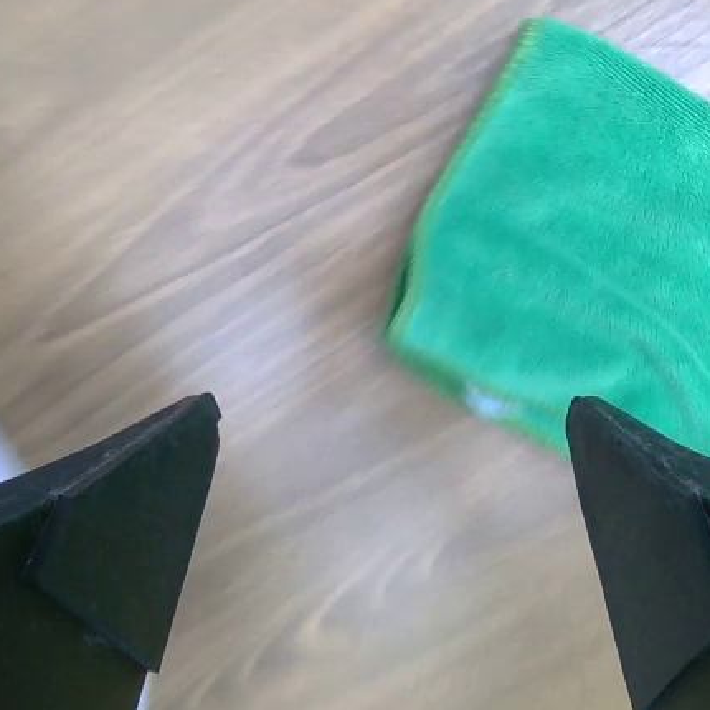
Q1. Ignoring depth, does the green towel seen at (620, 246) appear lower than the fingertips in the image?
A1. no

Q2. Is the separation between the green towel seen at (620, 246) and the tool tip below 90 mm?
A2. no

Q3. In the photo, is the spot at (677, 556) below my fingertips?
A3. yes

